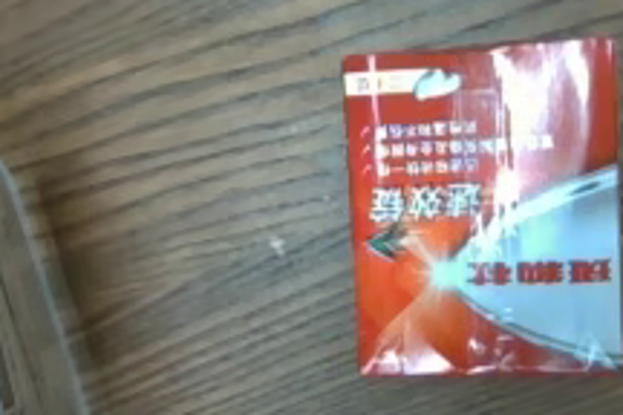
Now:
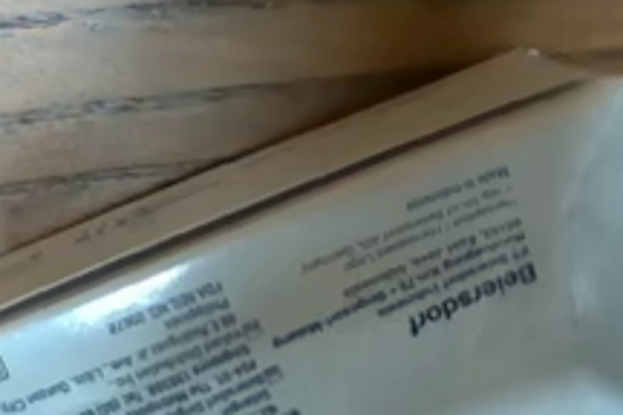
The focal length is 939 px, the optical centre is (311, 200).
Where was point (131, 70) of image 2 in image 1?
out of view
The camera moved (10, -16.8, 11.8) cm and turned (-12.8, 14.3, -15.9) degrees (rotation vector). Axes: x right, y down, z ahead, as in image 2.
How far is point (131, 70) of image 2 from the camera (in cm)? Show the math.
In image 1: out of view, so can't triangulate
Depth by eye ≈ 12.1 cm
